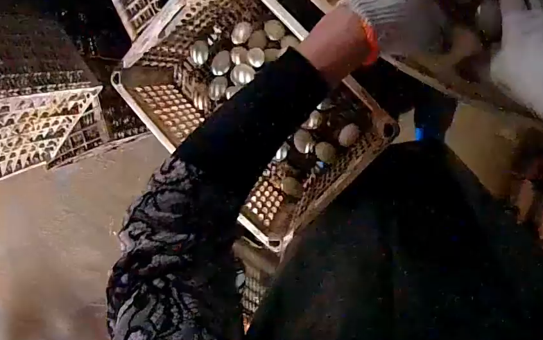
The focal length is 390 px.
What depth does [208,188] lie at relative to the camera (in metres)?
0.30

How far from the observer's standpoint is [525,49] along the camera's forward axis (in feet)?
0.95

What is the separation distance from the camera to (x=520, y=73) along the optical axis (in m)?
0.29

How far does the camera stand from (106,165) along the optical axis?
1.54m

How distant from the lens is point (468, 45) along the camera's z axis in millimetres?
342

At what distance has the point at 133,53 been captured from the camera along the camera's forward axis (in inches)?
26.24

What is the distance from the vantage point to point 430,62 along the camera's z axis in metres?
0.35

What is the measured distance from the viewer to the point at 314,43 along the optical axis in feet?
0.97

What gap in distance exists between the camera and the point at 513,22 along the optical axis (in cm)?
29.4
